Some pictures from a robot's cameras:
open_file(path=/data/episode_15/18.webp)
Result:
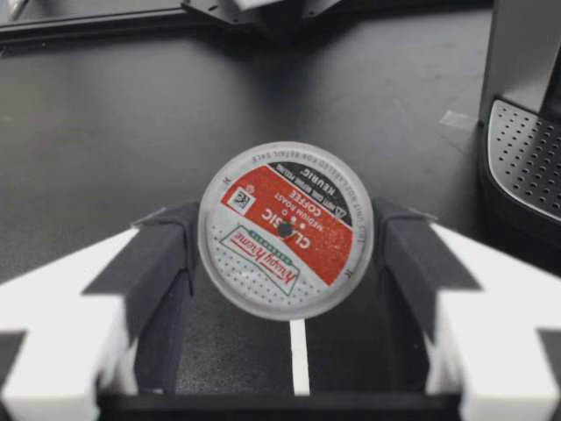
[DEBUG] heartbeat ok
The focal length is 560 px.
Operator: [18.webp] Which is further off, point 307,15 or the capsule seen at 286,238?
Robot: point 307,15
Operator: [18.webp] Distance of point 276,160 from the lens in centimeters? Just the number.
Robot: 12.2
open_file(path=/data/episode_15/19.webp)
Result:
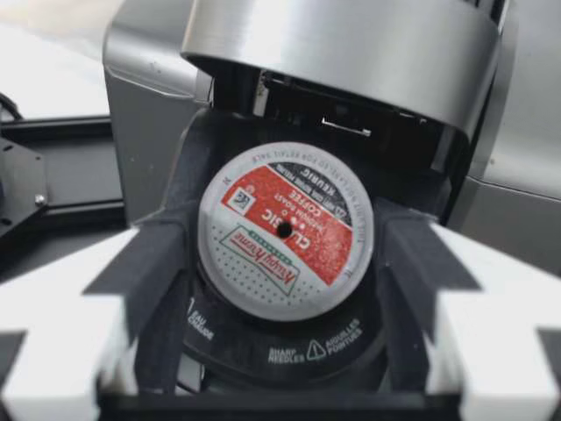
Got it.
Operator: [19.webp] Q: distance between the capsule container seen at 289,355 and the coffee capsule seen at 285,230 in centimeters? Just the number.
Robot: 7.6
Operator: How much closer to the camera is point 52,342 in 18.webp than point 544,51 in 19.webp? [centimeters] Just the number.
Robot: 19.8
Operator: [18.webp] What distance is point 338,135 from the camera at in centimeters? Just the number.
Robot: 47.3
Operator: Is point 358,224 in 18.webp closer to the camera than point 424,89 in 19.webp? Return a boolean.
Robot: true
